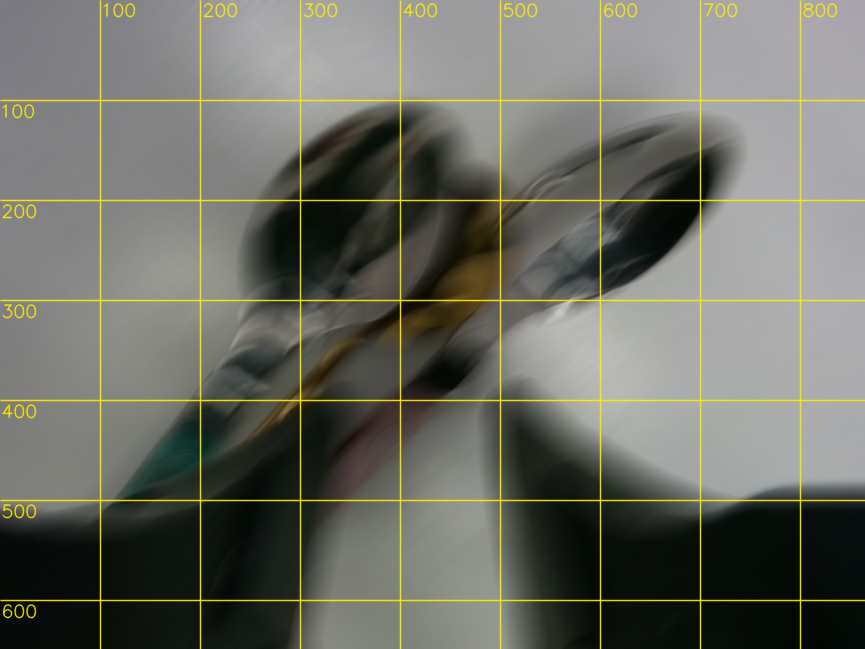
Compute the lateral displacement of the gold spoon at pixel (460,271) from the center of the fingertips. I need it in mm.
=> right by 11 mm
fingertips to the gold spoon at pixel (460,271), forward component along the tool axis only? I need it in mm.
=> 11 mm
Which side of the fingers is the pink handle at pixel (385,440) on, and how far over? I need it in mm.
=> left by 9 mm
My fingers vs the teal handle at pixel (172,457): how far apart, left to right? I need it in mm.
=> left by 64 mm
